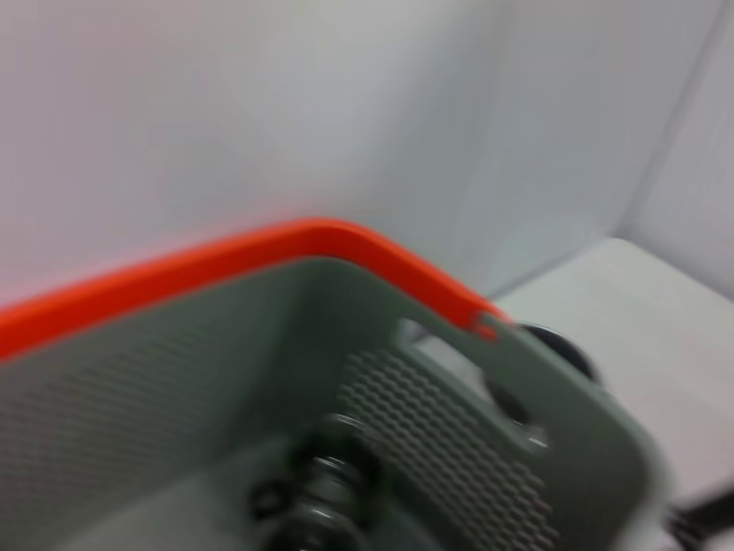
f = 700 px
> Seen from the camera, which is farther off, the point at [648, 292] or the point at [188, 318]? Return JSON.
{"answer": "point at [648, 292]"}
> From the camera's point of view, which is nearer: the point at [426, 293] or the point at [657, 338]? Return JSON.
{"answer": "point at [426, 293]"}
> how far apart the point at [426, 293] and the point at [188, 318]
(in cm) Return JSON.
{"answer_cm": 14.1}
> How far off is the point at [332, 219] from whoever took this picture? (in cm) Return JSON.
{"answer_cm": 44.2}
